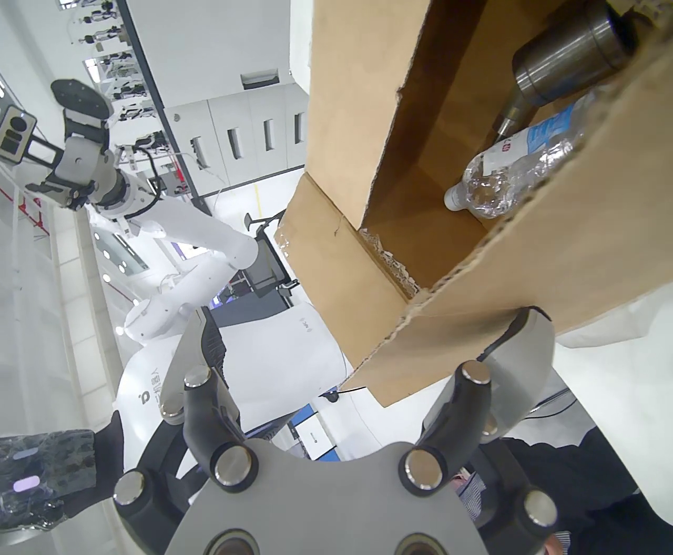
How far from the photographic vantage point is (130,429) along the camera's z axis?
399 millimetres

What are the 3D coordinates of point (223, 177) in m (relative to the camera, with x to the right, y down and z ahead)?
(-0.452, -0.428, 1.023)

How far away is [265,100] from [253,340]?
827 mm

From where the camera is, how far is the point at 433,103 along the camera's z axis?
30.1cm

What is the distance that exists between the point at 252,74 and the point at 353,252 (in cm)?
81.5

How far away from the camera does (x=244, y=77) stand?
29.36 inches

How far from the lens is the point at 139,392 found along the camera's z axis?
1.351ft

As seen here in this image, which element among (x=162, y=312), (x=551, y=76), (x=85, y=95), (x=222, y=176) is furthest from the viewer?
(x=222, y=176)

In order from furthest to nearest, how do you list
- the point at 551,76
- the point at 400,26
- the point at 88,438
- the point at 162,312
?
the point at 162,312 > the point at 88,438 > the point at 551,76 > the point at 400,26

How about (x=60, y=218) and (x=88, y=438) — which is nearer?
(x=88, y=438)

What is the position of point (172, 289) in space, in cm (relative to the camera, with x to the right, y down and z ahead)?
(-38.6, 2.1, 60.3)

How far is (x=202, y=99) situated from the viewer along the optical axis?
2.425 feet

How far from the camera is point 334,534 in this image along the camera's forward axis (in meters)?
0.048

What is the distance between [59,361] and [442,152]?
588.0 cm

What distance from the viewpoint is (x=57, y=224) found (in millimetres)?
4247

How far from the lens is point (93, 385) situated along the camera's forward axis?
4031 millimetres

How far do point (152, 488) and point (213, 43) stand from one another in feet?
3.142

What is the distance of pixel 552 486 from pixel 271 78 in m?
1.329

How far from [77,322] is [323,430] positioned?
453.8 cm

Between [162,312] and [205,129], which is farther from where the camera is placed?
[205,129]

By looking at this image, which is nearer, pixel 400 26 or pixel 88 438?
pixel 400 26

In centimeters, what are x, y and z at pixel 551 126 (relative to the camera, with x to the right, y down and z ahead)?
(17.4, -12.4, 18.3)

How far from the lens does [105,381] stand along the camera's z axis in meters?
4.051
